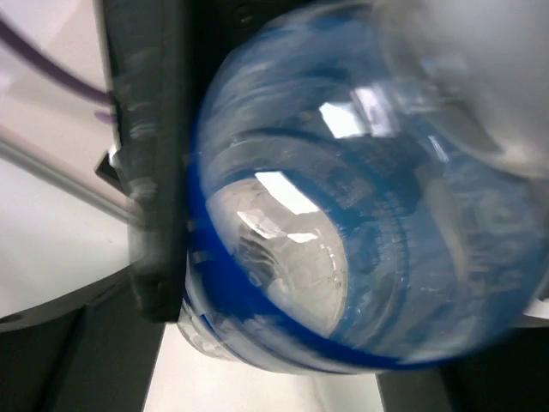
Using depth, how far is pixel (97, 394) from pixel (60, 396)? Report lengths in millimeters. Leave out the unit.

15

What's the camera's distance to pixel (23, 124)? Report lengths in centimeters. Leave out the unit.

66.6

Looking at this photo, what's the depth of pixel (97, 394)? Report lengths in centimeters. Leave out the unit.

8.4

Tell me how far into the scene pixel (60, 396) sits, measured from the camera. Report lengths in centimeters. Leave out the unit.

7.1

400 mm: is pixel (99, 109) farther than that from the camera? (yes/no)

yes

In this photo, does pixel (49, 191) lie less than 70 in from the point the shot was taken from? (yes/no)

yes

